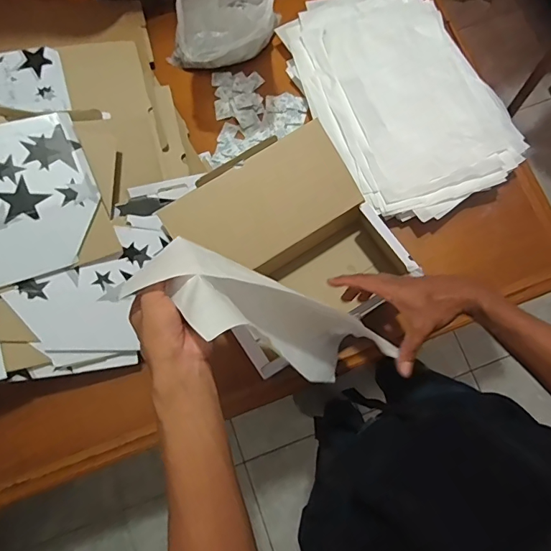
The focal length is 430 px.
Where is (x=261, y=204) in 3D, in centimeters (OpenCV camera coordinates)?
(-2.0, -11.1, 65.4)

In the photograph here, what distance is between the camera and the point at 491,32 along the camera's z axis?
1707 mm

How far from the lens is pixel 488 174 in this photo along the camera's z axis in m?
0.691

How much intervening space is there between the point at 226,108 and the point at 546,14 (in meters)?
1.446

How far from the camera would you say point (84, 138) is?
27.93 inches

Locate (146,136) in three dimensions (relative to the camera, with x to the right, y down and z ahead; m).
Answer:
(-0.218, -0.243, 0.743)

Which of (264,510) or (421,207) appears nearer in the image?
(421,207)

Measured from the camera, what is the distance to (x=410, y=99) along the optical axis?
2.475 ft

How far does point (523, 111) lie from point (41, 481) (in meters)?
1.825

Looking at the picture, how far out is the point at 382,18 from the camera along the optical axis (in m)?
0.785

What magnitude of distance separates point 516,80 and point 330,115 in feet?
4.162

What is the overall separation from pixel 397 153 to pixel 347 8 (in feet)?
0.995

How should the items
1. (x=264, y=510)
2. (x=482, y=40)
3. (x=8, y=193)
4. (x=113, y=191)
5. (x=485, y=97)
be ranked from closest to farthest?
1. (x=8, y=193)
2. (x=113, y=191)
3. (x=485, y=97)
4. (x=264, y=510)
5. (x=482, y=40)

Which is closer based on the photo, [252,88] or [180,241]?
[180,241]

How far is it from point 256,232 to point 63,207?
268 millimetres

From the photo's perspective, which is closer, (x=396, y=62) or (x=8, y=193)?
(x=8, y=193)

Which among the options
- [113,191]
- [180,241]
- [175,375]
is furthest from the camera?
[113,191]

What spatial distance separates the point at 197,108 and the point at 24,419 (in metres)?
0.607

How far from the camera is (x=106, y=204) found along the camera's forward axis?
0.677 meters

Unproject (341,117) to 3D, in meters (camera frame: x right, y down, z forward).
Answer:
(0.121, -0.286, 0.754)

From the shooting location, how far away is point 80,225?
61.0cm

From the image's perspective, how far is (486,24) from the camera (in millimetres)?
1734

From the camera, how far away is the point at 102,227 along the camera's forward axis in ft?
2.046
